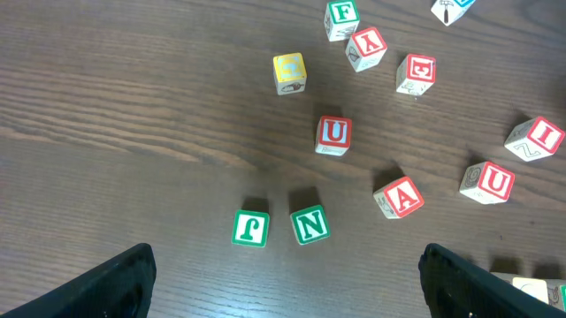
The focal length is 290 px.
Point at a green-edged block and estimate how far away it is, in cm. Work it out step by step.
Location: (309, 221)
Edges: (294, 230), (326, 219)
Size in the image = √((326 − 294)² + (230 − 219)²) = 34 px
Physical size ≈ 3.0 cm
Depth = focal length × physical size ÷ size in the image = 290 × 3.0 ÷ 34 = 25.6 cm
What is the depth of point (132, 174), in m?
0.295
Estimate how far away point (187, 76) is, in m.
0.324
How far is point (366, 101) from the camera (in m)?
0.321
